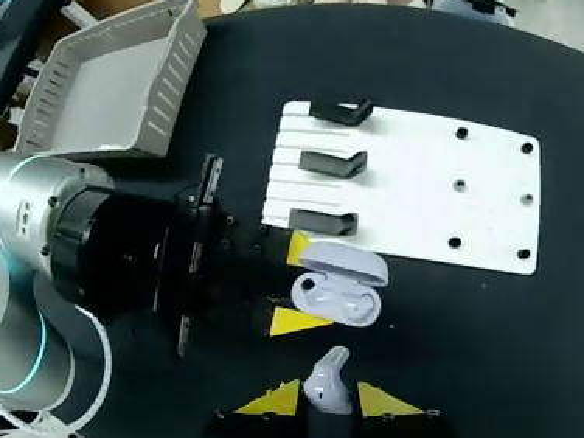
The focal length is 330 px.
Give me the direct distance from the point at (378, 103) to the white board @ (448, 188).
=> It comes to 12.7cm.
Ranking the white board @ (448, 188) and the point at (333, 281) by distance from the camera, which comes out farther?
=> Looks like the white board @ (448, 188).
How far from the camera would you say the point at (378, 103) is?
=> Roughly 35.2cm from the viewpoint.
